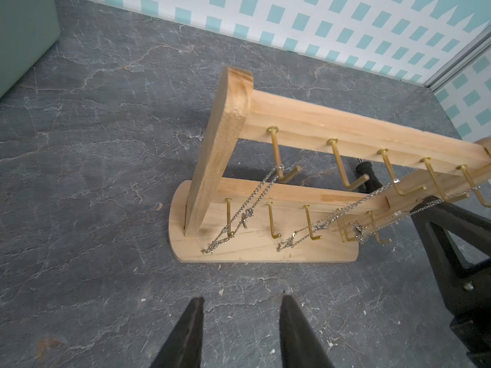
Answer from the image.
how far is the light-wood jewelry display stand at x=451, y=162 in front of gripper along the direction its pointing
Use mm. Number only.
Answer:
97
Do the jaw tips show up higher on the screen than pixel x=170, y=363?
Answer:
yes
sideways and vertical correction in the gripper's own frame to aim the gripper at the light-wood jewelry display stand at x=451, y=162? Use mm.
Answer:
157 to the right and 23 up
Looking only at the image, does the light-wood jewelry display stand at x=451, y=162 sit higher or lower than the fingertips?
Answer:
higher
